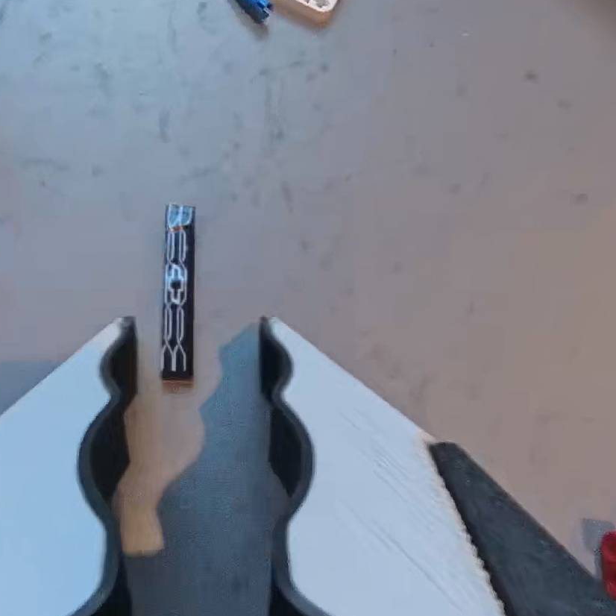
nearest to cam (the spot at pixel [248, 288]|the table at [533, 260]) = the spot at pixel [248, 288]
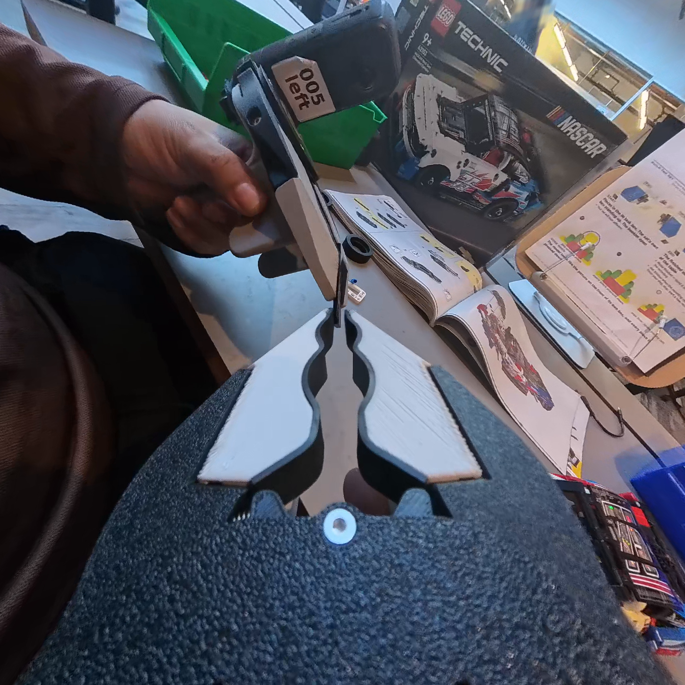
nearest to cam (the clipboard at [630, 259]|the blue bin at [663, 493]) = the blue bin
